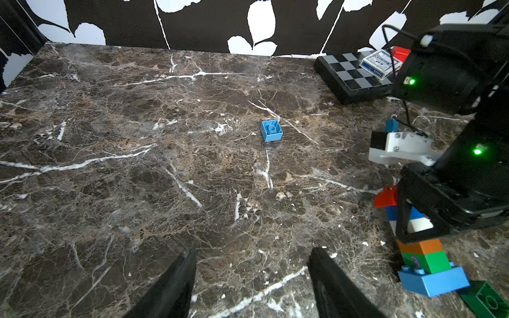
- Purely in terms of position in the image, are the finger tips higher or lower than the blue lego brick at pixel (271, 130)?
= Lower
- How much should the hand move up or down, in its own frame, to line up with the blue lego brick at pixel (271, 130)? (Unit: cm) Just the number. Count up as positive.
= -2.3
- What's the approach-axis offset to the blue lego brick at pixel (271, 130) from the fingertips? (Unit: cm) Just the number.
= 24.7
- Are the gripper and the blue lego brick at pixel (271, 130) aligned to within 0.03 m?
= Nope
